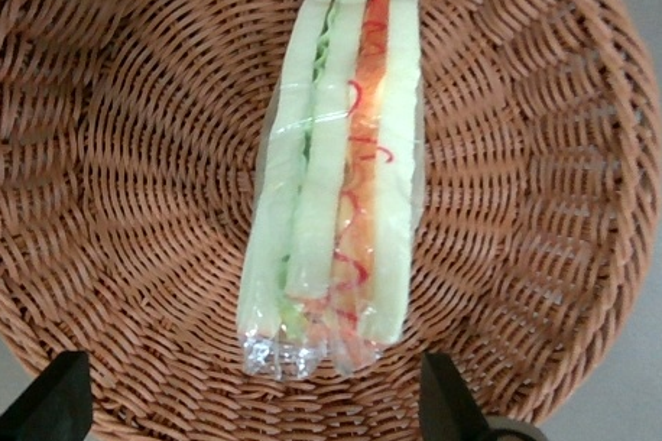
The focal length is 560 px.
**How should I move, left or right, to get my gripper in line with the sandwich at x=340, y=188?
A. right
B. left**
A.

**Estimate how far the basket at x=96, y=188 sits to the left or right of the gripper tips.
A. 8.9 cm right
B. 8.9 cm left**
B.

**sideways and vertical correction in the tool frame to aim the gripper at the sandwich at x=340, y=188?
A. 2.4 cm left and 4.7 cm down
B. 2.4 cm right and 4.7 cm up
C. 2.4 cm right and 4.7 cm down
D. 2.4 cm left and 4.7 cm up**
B.

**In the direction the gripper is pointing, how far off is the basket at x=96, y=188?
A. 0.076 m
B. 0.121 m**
B.

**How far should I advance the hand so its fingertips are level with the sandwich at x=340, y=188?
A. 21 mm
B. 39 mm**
A.

